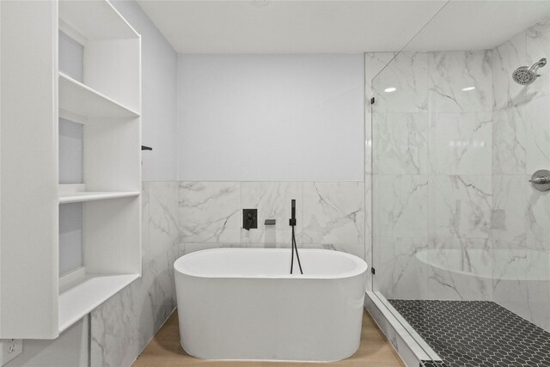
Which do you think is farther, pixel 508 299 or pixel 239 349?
pixel 239 349

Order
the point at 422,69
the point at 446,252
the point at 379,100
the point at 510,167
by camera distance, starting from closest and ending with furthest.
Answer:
1. the point at 510,167
2. the point at 446,252
3. the point at 422,69
4. the point at 379,100

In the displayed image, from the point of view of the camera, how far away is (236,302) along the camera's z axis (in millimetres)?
1788

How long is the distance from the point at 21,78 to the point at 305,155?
2.10 meters

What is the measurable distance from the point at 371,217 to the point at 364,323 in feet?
2.97

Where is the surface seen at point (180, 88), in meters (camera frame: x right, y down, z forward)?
(-0.88, -0.89, 2.70)

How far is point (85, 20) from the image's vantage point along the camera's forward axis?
1.23 metres

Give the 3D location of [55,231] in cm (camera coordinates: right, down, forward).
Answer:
(-64, 14, 84)

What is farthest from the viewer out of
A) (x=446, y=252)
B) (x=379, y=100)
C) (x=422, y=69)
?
(x=379, y=100)

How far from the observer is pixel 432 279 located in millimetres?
1675

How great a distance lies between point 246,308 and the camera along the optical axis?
70.4 inches

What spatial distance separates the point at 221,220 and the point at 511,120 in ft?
7.16

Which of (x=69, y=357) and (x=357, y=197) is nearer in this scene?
(x=69, y=357)

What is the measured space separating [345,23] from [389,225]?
5.18ft

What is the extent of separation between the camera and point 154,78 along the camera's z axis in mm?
2176

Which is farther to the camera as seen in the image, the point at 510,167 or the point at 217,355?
the point at 217,355

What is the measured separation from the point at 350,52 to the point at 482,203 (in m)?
1.87

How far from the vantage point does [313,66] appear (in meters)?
2.67

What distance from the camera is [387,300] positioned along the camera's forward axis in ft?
7.67

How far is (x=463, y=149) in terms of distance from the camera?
55.5 inches

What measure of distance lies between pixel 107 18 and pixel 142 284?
1606 mm

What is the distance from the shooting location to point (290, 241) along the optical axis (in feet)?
8.69

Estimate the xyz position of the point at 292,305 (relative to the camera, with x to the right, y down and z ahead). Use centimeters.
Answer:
(11, 75, 178)
